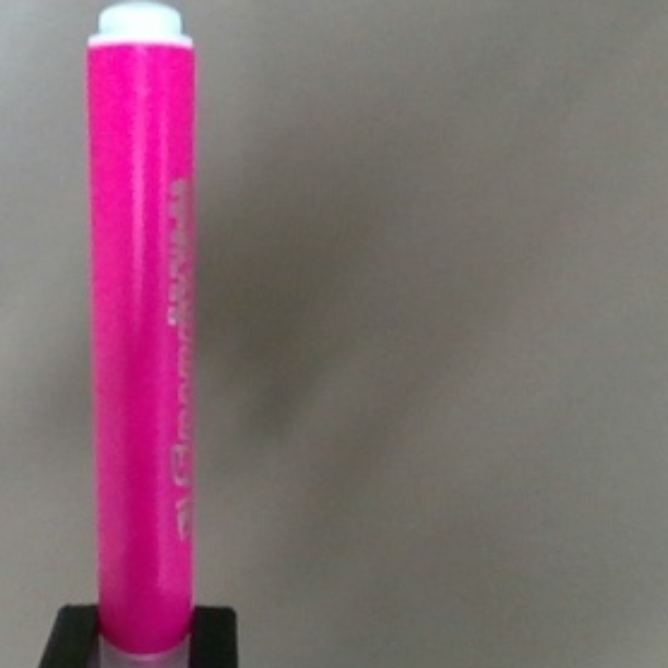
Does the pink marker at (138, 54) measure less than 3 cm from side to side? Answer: Yes.
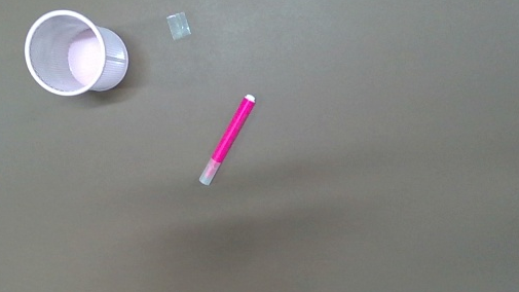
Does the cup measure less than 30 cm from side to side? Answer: Yes.
